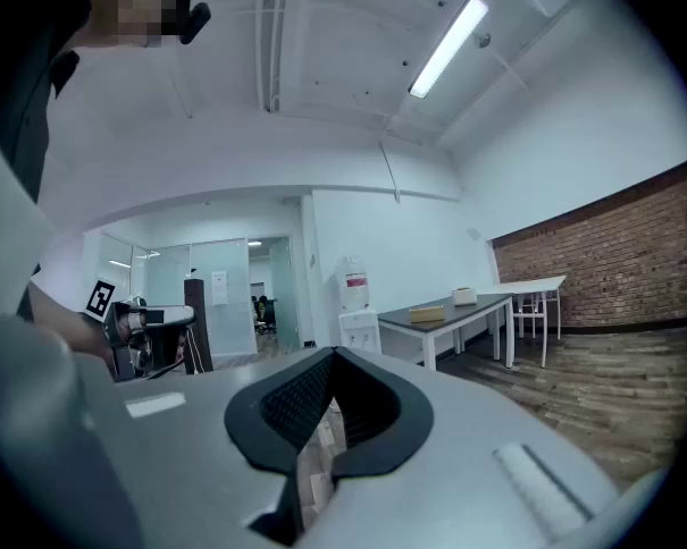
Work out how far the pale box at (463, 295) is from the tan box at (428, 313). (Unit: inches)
18.3 in
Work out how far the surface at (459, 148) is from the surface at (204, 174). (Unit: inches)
140.1 in
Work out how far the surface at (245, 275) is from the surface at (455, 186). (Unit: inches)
158.3 in
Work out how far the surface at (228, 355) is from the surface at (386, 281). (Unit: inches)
128.0 in
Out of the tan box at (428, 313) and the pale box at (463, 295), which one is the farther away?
The pale box
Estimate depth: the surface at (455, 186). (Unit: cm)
222.4 cm
